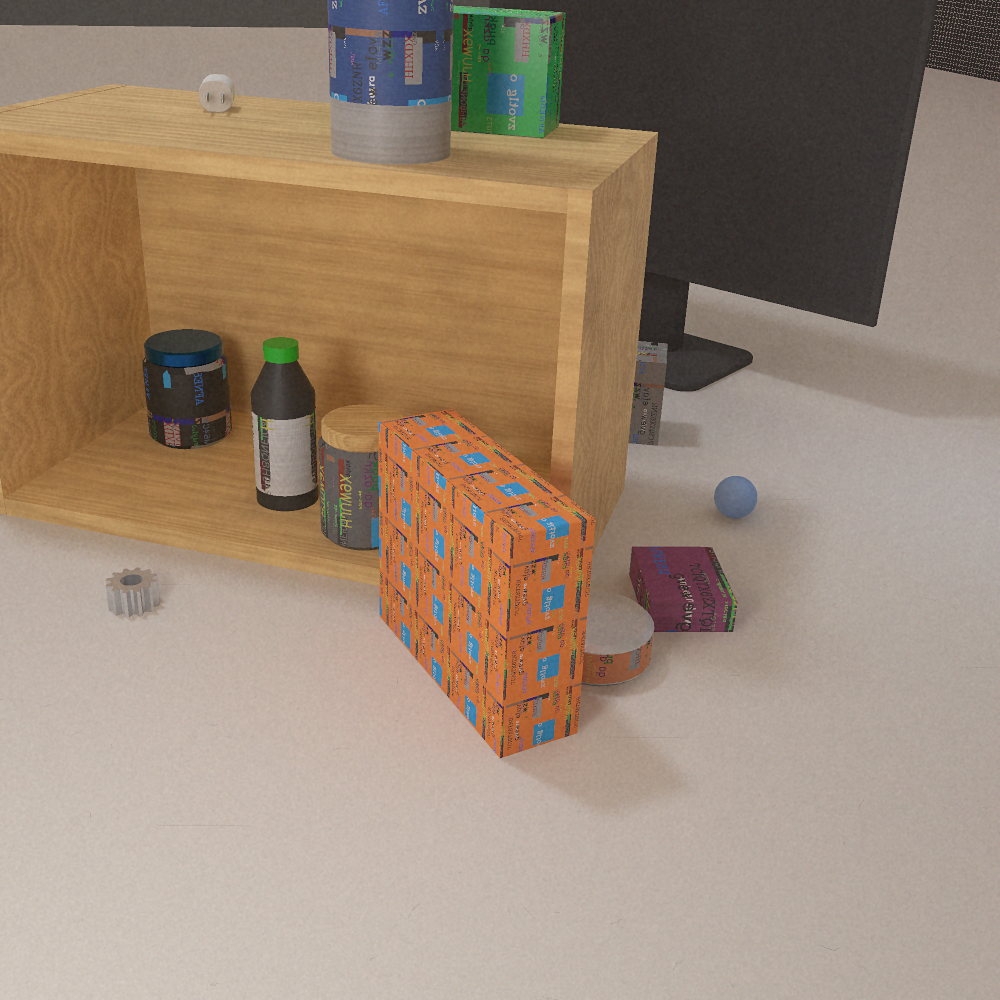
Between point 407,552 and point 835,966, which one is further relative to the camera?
point 407,552

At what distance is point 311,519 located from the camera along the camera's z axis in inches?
40.92

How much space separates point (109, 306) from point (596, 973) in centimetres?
81.4

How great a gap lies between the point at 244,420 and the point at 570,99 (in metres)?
0.584

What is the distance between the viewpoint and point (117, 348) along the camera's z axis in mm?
1184

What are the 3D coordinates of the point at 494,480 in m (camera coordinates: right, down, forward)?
(-0.004, -0.013, 0.777)

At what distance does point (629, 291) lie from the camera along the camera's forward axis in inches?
39.28

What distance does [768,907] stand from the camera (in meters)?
0.675

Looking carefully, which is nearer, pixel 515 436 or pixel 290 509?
pixel 290 509

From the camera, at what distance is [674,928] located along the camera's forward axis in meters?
0.658

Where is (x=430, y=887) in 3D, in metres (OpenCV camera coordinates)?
(-0.040, 0.222, 0.679)

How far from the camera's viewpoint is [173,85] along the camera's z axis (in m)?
3.443

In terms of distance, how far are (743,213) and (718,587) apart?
0.585 m

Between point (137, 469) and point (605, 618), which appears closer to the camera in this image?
point (605, 618)

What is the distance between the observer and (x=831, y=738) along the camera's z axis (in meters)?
0.817

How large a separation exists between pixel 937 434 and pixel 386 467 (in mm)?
725

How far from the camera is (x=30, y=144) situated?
89.4cm
